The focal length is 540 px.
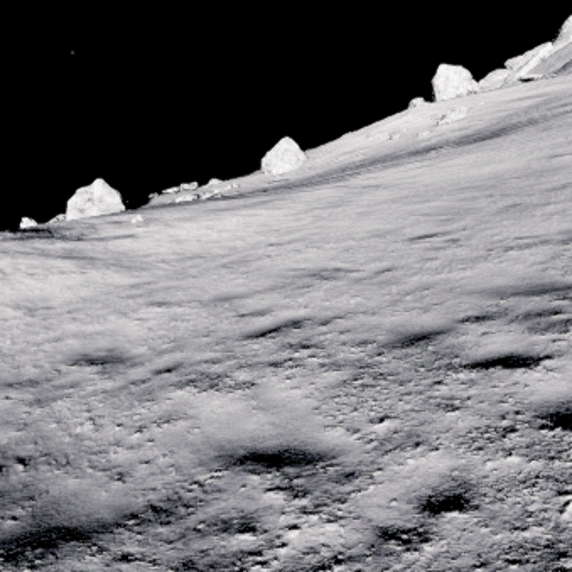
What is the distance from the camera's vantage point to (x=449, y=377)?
532 cm

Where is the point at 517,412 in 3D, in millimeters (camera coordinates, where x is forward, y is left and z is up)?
(4553, -1781, -939)

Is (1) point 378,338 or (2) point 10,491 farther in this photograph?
(1) point 378,338

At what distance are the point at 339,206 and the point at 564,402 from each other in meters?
12.1

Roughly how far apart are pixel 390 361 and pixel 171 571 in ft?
10.0

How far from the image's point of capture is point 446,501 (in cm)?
378

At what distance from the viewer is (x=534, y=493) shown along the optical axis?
145 inches

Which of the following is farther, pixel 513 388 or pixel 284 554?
pixel 513 388

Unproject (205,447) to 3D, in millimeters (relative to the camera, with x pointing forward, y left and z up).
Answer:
(5025, 740, -1394)

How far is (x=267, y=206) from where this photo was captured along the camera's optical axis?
721 inches

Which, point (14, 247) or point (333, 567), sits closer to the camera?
point (333, 567)

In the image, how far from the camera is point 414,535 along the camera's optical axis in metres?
3.56

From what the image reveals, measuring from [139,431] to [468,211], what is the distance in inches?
356

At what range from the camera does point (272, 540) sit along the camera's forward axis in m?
3.76

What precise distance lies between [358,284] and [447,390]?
3.99 metres

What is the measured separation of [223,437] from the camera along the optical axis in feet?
16.8

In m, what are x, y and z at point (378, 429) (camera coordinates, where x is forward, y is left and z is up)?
(4.73, -0.74, -1.13)

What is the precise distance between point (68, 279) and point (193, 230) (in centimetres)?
467

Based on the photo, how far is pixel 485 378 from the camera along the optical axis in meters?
5.15

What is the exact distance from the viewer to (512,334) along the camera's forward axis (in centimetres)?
592

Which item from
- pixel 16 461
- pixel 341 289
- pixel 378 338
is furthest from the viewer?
pixel 341 289

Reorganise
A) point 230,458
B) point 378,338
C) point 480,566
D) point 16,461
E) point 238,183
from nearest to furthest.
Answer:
point 480,566 < point 230,458 < point 16,461 < point 378,338 < point 238,183

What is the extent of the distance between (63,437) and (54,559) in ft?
6.85
